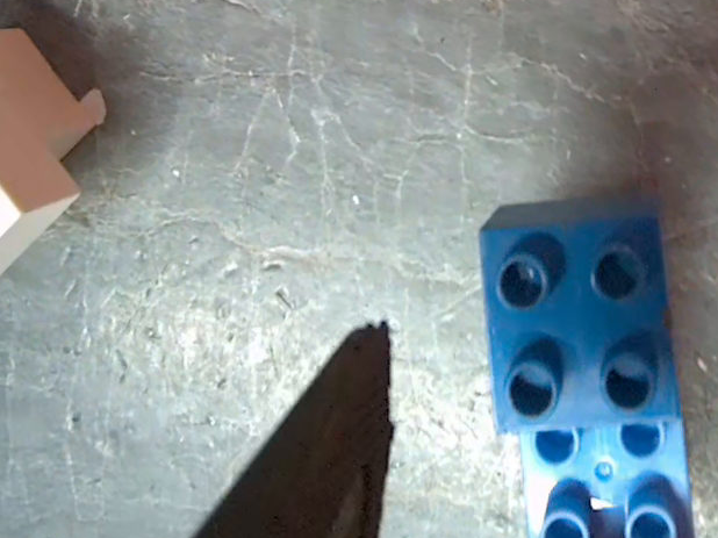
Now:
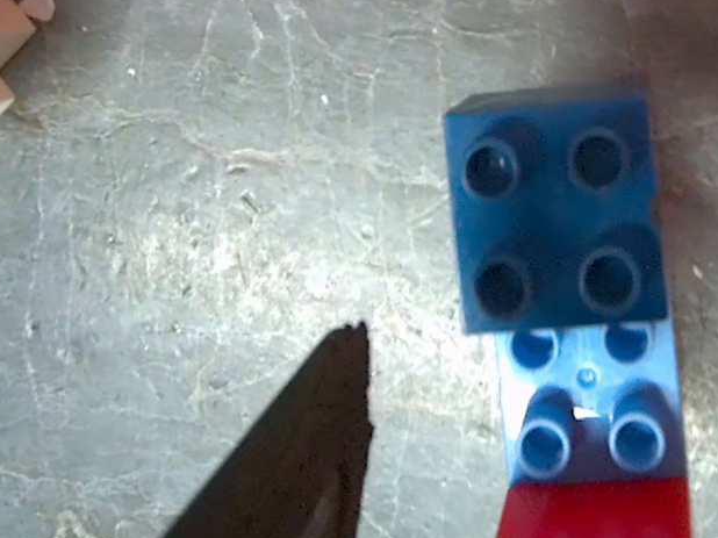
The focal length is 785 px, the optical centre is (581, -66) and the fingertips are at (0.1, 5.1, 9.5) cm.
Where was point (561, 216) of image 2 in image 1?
[585, 325]
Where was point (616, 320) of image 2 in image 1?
[631, 416]
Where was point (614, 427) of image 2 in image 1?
[629, 518]
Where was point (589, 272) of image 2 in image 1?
[609, 374]
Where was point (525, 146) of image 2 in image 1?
[552, 261]
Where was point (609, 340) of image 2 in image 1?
[625, 435]
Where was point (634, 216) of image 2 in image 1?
[650, 325]
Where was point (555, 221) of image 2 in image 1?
[579, 329]
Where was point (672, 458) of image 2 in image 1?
out of view
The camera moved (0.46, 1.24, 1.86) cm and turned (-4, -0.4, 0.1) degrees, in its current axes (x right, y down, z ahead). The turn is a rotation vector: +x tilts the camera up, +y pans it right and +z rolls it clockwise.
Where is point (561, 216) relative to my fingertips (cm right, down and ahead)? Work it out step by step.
Match in image 1: (585, 325)
Lens distortion: small, but non-square pixels can throw off triangulation
Estimated depth ≈ 11.8 cm
Right of the camera ≈ -0.3 cm
Down from the camera ≈ 4.0 cm
From the fingertips = (right, down, depth) − fingertips = (-0.3, 4.0, 11.8) − (0.1, 5.1, 9.5) = (-0.4, -1.1, 2.3) cm
Between the fingers? no
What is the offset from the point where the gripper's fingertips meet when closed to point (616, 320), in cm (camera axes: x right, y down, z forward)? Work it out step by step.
Match in image 1: (631, 416)
Lens distortion: small, but non-square pixels can throw off triangulation
Estimated depth ≈ 11.5 cm
Right of the camera ≈ 0.5 cm
Down from the camera ≈ 5.3 cm
From the fingertips = (right, down, depth) − fingertips = (0.5, 5.3, 11.5) − (0.1, 5.1, 9.5) = (0.4, 0.2, 2.0) cm
Between the fingers? no
